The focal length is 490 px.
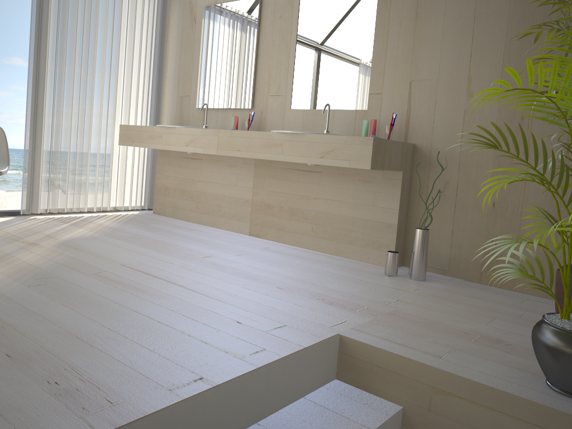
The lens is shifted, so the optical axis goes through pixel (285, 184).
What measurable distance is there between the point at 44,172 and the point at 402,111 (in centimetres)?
271

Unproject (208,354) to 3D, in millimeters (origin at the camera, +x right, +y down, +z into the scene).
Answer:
(-244, 530, 1547)

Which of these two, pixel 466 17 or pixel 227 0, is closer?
pixel 466 17

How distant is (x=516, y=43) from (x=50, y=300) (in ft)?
8.60

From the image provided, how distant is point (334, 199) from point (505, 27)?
1.43 metres

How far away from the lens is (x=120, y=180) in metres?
4.34

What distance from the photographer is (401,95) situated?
314cm

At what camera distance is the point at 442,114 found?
2.97 meters

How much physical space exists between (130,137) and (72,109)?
49cm

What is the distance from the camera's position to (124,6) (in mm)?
4180

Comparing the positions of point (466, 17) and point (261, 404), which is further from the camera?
point (466, 17)

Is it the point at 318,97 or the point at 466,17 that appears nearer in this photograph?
the point at 466,17

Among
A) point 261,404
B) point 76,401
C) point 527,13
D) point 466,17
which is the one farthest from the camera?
point 466,17

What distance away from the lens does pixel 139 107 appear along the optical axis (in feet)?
14.4

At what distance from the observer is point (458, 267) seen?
2.91 metres

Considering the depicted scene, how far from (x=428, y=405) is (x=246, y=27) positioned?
3.16 metres

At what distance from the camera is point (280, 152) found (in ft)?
10.1

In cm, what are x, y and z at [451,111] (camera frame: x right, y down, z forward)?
(98, -43, 294)

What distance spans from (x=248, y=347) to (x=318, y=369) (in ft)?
0.92

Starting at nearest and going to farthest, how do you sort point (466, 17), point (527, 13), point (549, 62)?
point (549, 62)
point (527, 13)
point (466, 17)

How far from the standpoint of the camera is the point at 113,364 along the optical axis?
4.67 ft

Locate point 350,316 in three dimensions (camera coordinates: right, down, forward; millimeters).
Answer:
(266, 543, 2039)

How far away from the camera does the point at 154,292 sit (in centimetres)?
213
